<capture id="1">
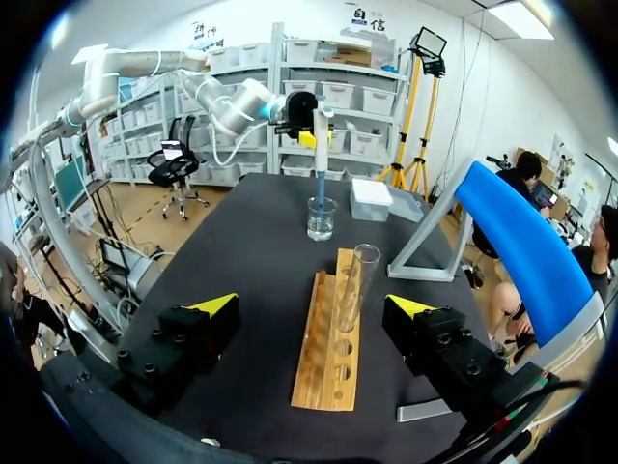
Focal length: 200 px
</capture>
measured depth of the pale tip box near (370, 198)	52.0 cm.
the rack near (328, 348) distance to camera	19.4 cm.
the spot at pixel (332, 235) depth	48.9 cm.
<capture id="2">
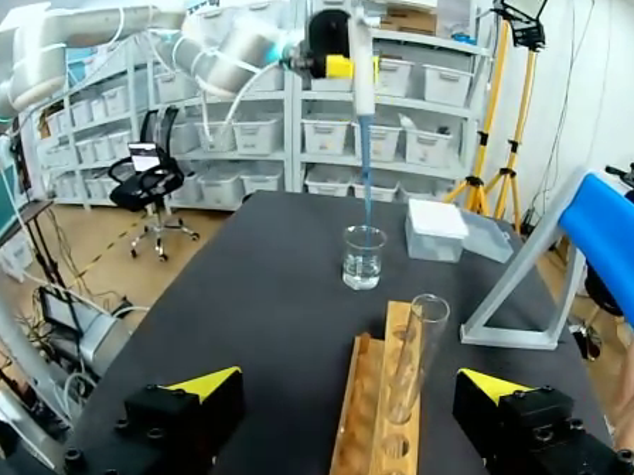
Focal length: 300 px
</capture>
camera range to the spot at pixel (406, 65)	146.9 cm.
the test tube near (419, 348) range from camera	15.2 cm.
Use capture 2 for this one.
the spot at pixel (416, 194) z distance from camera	204.0 cm.
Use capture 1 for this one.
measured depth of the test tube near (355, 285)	16.7 cm.
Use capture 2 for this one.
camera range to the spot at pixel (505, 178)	167.2 cm.
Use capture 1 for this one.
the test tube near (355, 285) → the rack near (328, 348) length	9.0 cm.
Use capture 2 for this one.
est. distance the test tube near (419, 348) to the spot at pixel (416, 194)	203.1 cm.
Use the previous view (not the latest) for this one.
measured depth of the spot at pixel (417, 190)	232.7 cm.
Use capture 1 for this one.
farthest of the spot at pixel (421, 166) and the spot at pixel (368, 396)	The spot at pixel (421, 166).
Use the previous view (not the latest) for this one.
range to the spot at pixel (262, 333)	28.2 cm.
